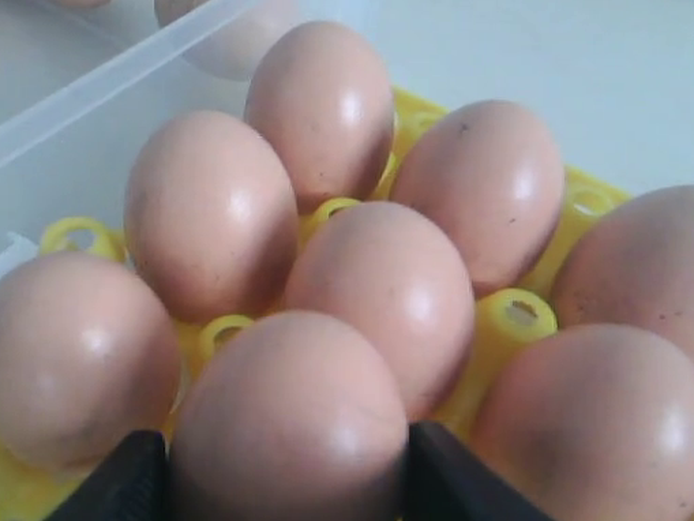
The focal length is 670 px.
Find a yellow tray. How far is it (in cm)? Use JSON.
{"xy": [492, 351], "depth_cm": 14.8}
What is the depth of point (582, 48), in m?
0.316
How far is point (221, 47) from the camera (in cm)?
18.3
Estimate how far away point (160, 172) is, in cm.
14.4
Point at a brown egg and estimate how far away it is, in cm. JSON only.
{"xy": [288, 420], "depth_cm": 9.4}
